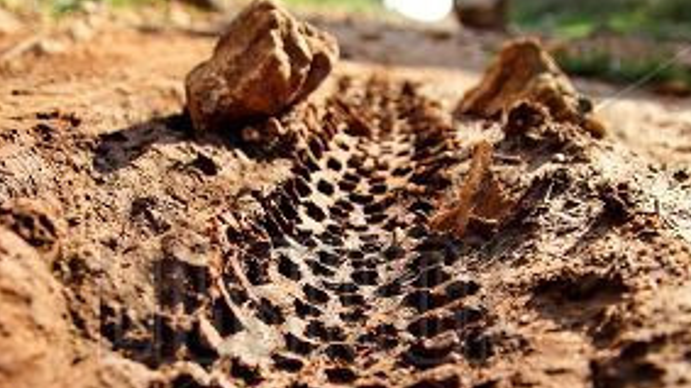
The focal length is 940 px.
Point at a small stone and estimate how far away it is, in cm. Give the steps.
Pixel: (260, 67)
Opposite edges: (189, 113), (318, 30)
Size in the image = sqrt((318 - 189)**2 + (113 - 30)**2) = 153 px
True size ~ 6.0 cm
Distance = focal length * true size / size in the image = 940 * 6.0 / 153 = 36.9 cm
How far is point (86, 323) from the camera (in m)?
0.269
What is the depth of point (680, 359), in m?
0.252
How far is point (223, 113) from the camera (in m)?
0.360
